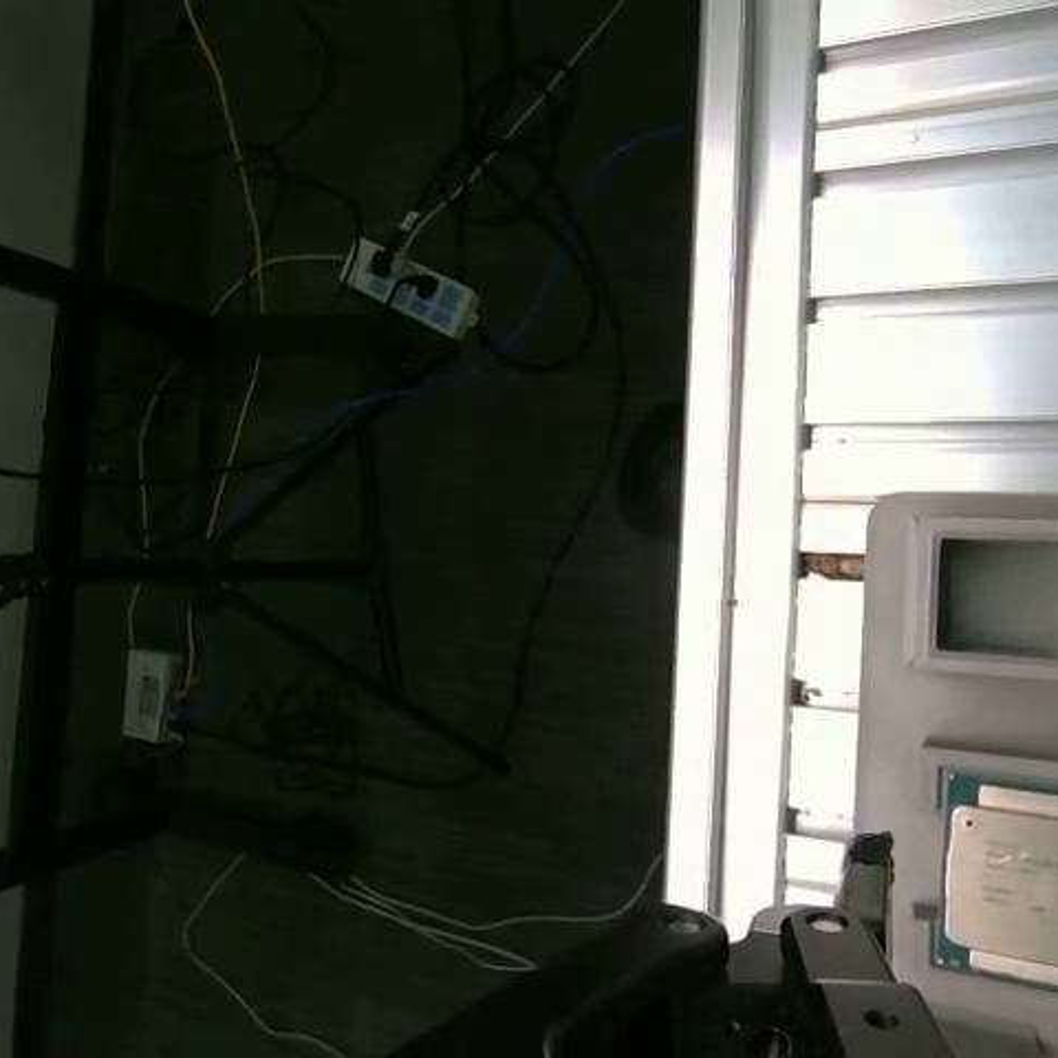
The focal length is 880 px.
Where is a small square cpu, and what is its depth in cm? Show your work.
Position in the image: (1034, 887)
Opposite edges: (1032, 985), (1049, 792)
Size in pixels = sqrt((1049 - 1032)^2 + (985 - 792)^2) = 194 px
Actual size: about 4.8 cm
Depth = focal length * actual size / size in pixels = 880 * 4.8 / 194 = 21.8 cm
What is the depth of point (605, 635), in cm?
109.5
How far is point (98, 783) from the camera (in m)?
1.458
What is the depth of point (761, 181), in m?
0.265
